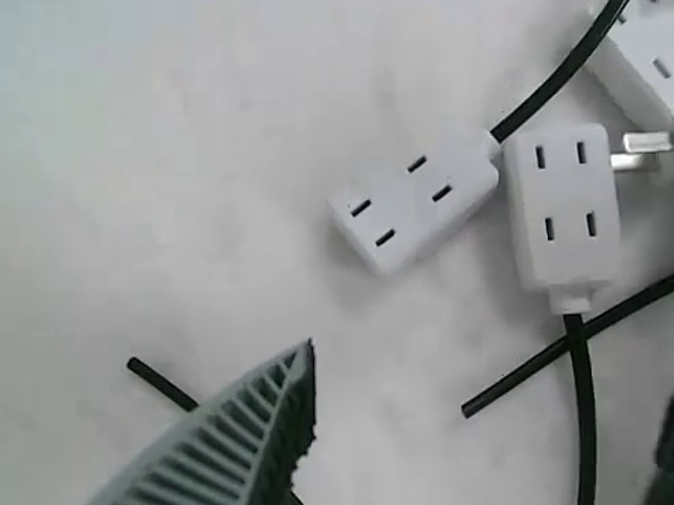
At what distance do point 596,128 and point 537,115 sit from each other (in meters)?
0.026

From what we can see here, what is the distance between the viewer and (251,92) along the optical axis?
219 mm

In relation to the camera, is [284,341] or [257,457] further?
[284,341]

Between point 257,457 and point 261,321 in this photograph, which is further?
point 261,321

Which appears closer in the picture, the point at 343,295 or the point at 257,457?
the point at 257,457

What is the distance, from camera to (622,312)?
195mm

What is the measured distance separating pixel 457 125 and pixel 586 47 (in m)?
0.046

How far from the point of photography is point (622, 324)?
0.199m

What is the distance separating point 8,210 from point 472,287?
158 mm

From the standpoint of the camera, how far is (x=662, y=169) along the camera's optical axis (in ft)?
0.644

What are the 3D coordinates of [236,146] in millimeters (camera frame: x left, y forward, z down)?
(35, 217, -37)

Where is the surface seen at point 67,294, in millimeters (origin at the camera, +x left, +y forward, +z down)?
(88, 207, 14)

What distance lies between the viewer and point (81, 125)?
216mm

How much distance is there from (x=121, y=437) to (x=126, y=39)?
0.137 m

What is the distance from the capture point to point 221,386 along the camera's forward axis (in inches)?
7.81

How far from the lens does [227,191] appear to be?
215 mm

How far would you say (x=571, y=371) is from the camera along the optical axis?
0.200 metres

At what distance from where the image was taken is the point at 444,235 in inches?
7.87

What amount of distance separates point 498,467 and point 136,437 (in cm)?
11.6

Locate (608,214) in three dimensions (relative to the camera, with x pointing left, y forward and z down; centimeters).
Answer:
(-8.1, 18.3, -1.1)
